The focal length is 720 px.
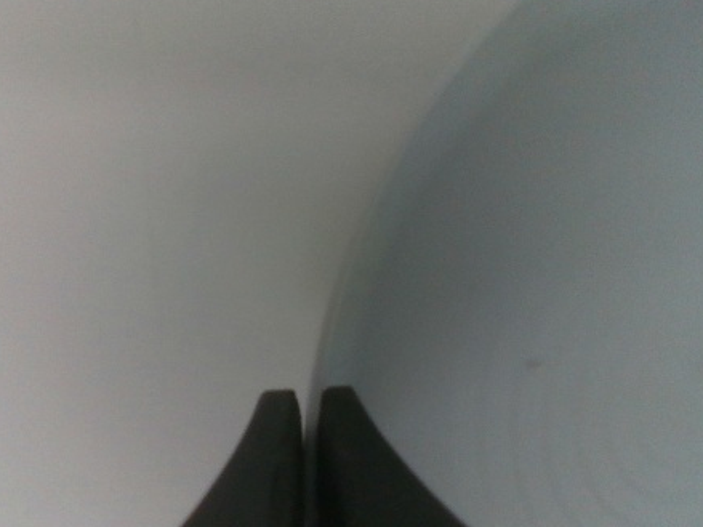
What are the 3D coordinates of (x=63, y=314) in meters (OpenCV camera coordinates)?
(-0.061, 0.011, 0.150)

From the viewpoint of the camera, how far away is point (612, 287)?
143mm

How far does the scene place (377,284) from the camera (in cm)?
13.7

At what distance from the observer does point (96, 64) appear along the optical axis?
0.15m

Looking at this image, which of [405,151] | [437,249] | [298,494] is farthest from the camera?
[405,151]

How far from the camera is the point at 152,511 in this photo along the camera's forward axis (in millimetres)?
158

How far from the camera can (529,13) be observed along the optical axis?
16.0 cm

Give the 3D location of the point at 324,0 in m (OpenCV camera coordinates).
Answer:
(-0.006, -0.059, 0.163)

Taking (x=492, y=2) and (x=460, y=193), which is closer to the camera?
(x=460, y=193)

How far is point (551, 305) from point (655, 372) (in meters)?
0.03

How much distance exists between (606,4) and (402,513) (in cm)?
10.3

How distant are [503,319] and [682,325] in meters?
0.04

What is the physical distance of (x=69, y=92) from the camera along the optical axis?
0.487 ft

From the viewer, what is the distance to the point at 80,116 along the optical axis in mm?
149

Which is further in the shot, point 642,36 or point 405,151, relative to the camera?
point 405,151

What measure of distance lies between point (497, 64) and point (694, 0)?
3.7 cm

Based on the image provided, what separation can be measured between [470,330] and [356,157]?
0.171ft

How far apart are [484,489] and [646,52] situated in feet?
0.29

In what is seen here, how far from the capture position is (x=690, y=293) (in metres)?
0.15

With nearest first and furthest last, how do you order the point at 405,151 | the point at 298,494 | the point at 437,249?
1. the point at 298,494
2. the point at 437,249
3. the point at 405,151

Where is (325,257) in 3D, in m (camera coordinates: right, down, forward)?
(-0.006, -0.001, 0.167)

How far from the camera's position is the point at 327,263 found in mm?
167

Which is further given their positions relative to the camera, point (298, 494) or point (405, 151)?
point (405, 151)
